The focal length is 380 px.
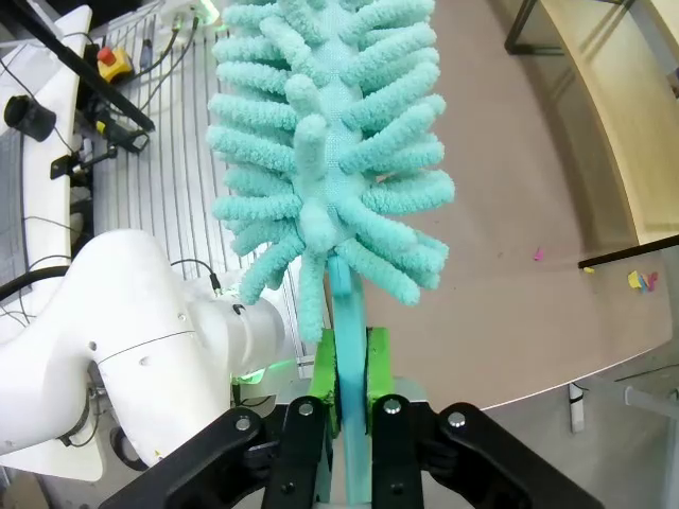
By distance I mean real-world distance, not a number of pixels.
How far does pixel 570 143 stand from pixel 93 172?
1001 millimetres

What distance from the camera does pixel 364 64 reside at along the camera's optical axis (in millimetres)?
93

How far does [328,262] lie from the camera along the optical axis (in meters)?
0.109

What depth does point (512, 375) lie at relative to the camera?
20.21 inches

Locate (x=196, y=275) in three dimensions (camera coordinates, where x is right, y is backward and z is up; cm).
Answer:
(-28.2, -72.3, -2.7)

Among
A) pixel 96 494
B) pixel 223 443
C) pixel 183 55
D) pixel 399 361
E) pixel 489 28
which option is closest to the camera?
pixel 223 443

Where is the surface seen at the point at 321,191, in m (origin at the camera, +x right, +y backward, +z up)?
(-0.005, -0.100, 0.018)

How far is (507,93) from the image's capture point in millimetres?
567

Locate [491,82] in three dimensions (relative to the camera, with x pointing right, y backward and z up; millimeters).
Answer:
(260, -572, 307)

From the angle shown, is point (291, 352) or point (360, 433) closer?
point (360, 433)

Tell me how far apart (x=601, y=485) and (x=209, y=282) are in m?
1.736

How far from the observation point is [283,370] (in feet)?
2.196

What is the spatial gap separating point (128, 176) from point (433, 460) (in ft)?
2.844

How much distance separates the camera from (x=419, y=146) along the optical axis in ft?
0.328

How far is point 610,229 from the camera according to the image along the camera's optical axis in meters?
0.524

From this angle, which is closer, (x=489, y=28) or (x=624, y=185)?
(x=624, y=185)

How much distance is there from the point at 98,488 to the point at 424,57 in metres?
2.082

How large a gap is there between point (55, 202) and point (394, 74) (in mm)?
843

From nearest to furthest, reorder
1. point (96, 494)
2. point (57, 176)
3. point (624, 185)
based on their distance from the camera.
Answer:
point (624, 185)
point (57, 176)
point (96, 494)

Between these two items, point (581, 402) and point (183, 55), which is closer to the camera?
point (183, 55)

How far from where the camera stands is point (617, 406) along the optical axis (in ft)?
4.009

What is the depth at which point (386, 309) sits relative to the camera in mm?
542

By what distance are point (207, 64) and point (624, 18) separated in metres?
0.862
